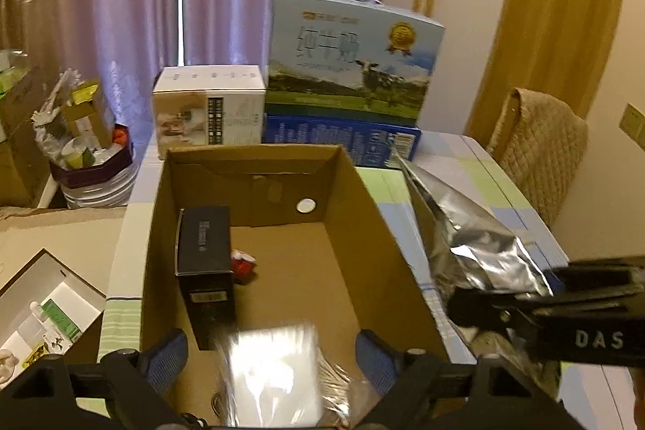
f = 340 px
Suppose a sheet of paper hides the photo's right half. Would most of the white box at (x=209, y=113) be hidden? No.
Compared with panning right, does panning the camera left carry more or less chance of the pouch blocking the middle of the view? Less.
